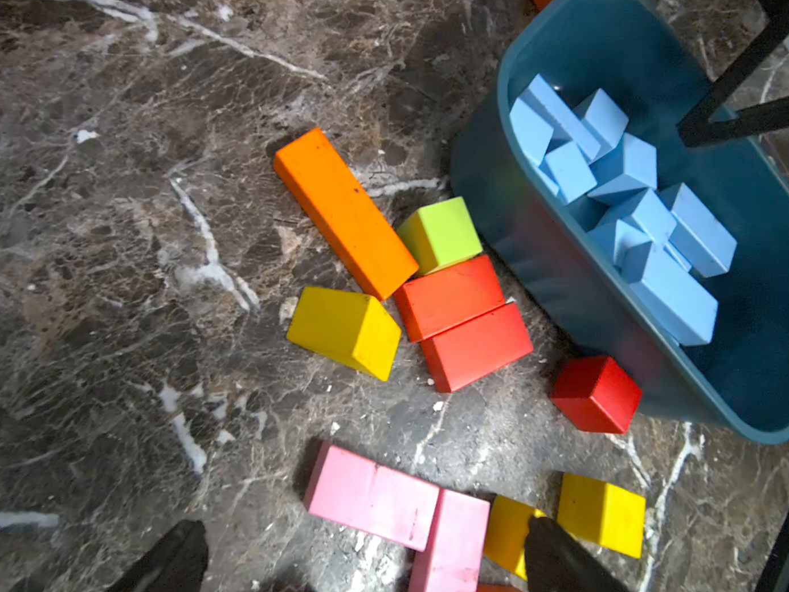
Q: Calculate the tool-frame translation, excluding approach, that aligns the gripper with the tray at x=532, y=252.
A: Right: 9.3 cm / up: 2.5 cm
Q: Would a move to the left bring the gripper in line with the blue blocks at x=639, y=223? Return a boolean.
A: False
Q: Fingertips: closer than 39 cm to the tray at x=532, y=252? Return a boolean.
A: True
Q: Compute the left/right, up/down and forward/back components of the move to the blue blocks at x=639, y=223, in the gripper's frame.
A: Right: 16.7 cm / up: 3.2 cm / forward: 16.3 cm
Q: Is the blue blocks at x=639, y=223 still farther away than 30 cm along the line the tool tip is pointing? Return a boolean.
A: False
